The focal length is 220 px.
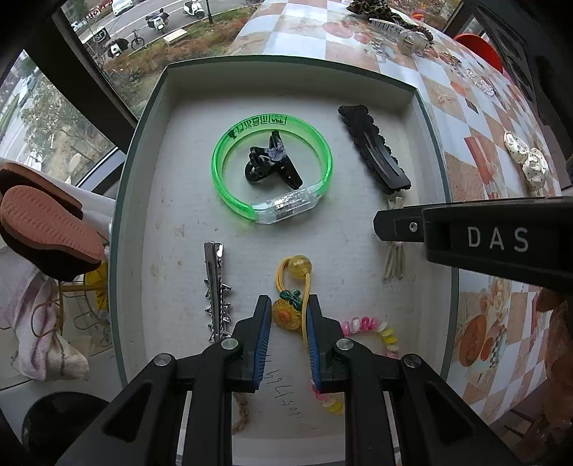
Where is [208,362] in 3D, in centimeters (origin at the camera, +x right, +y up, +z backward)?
(-2.8, -4.1, -6.6)

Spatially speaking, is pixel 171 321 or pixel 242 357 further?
pixel 171 321

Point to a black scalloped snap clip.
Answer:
(376, 157)

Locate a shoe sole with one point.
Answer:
(47, 225)

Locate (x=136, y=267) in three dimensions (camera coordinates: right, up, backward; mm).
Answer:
(-101, -15, -121)

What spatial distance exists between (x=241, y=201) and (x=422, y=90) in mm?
246

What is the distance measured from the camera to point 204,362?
66mm

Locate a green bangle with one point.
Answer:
(222, 157)

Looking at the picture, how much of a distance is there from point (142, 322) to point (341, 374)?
13.1cm

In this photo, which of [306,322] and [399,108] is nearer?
[306,322]

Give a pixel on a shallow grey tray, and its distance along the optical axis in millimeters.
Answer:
(286, 68), 130 millimeters

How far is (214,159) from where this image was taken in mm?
123

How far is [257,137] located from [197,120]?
53 mm

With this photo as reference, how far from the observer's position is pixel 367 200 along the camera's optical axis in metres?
0.144

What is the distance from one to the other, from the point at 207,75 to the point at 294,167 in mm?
108

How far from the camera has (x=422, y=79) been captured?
0.180 m

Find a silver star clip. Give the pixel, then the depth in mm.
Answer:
[214,286], 123 mm

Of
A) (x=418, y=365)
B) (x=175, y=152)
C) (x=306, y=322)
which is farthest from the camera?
(x=175, y=152)

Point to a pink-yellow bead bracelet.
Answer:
(372, 324)

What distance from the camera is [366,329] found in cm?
13.0

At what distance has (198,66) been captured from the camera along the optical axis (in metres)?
0.118

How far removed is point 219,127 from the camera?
14.2 cm

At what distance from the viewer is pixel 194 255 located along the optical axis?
5.15 inches
